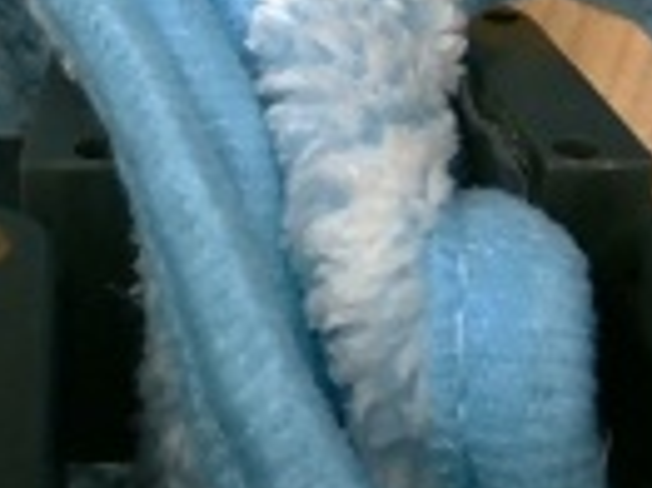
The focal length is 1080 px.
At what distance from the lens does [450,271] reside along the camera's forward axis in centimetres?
7.2

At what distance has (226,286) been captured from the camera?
0.069m

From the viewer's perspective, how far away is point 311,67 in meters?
0.077

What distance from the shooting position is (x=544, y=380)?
0.070 meters

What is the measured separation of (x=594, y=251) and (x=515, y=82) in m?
0.015

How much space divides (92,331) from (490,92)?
0.036m

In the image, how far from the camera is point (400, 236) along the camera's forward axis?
7.2cm

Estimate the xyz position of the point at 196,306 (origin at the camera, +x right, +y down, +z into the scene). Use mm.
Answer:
(-8, 4, 70)

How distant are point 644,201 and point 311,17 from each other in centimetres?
2.7

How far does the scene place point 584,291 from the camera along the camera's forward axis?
0.246ft

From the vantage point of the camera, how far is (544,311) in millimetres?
71

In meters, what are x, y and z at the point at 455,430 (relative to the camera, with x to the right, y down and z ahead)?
(0.008, 0.011, 0.070)

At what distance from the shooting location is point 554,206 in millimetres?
79

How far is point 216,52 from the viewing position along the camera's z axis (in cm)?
7.6

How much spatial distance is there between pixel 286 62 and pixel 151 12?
0.010 meters

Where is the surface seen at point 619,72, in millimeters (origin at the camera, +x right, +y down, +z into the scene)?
(31, -19, 118)

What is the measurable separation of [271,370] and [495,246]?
0.017 metres
